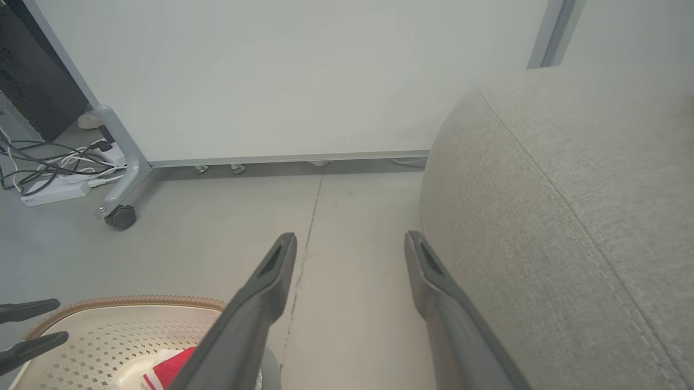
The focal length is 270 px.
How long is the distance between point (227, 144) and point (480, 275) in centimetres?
62.6

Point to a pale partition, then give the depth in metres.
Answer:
(298, 82), 0.550 metres

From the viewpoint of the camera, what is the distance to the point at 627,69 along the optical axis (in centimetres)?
23.6

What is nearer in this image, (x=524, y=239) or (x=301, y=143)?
(x=524, y=239)

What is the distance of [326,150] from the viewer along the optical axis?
2.194ft

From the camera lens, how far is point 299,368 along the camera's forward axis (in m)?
0.378

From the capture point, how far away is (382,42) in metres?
0.500

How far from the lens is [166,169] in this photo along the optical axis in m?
0.781

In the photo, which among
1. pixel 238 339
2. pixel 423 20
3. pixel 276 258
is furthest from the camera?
pixel 423 20

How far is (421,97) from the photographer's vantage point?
57.5cm

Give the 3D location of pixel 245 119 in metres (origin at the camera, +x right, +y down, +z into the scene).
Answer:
(-0.229, -0.170, 0.610)

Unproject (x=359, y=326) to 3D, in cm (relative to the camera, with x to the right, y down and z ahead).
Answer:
(2.2, 20.8, 41.4)

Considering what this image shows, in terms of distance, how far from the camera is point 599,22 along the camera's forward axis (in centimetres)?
46.6

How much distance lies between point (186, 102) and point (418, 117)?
1.703 ft

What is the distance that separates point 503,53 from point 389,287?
19.64 inches

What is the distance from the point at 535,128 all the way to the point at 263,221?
524mm

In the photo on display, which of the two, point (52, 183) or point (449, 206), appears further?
point (52, 183)

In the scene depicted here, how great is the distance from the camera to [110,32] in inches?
18.78
